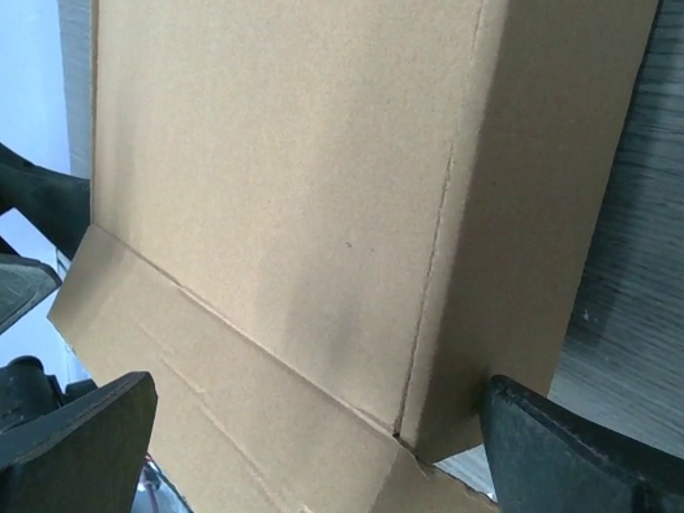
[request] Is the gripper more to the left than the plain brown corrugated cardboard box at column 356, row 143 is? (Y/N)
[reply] Y
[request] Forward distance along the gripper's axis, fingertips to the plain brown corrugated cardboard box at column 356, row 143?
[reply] around 0.048 m
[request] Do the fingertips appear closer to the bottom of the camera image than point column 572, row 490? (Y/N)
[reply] N
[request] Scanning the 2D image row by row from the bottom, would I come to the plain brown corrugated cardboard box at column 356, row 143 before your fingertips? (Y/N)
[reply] N
